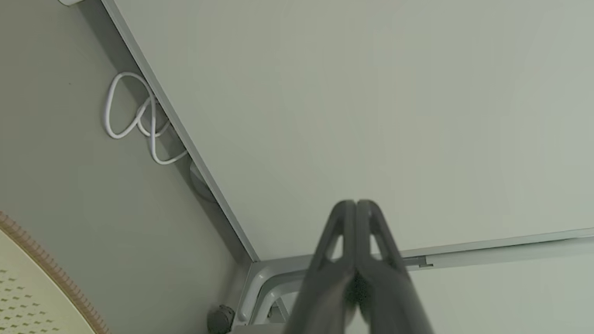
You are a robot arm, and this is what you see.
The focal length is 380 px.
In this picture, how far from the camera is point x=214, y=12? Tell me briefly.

It's about 25.6 in away.

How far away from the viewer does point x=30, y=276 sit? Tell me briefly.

Point x=30, y=276 sits about 16.0 in away.

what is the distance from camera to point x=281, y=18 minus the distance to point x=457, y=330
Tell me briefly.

Just about -13.7 in.

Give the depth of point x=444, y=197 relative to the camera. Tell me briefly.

Roughly 29.9 in from the viewpoint.

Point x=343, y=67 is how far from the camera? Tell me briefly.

Close to 25.7 in.

